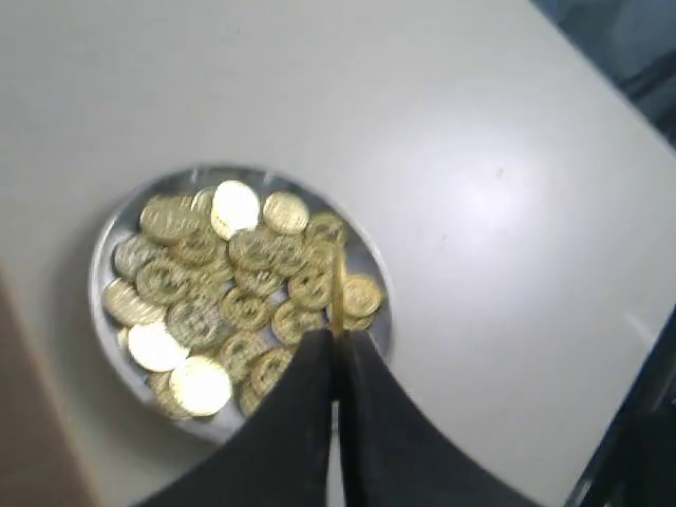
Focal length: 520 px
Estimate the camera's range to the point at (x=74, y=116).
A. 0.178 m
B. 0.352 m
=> B
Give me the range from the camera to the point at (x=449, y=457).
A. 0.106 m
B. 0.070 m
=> B
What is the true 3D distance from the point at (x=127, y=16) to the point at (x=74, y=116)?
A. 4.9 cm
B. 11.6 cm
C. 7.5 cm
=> B
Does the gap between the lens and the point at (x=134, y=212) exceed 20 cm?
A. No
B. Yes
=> B
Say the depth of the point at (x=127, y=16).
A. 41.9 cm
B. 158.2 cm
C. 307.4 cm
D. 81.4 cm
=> A
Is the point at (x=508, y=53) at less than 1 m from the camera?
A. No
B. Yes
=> B
